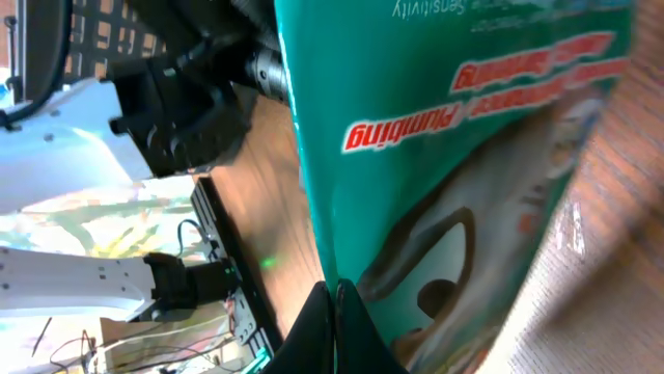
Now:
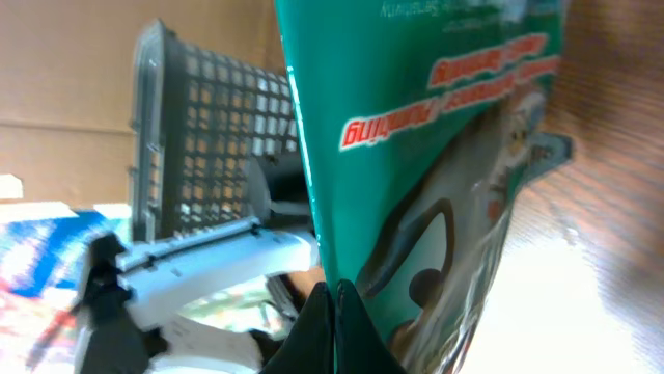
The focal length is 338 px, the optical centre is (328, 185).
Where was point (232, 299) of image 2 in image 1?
[158, 202]
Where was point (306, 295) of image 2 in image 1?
[234, 220]
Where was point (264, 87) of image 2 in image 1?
out of view
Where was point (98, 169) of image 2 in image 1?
out of view
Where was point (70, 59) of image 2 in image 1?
out of view
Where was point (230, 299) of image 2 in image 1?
[156, 202]
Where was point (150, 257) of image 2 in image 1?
moved
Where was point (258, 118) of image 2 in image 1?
out of view
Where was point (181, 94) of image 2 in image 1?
out of view
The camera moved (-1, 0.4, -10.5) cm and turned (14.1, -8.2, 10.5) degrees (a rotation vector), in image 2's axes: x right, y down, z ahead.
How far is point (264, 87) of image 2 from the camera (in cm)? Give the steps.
In image 1: out of view, so can't triangulate
Depth ~ 55.4 cm
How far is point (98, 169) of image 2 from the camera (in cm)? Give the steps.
In image 1: out of view, so can't triangulate
Depth ~ 81.1 cm
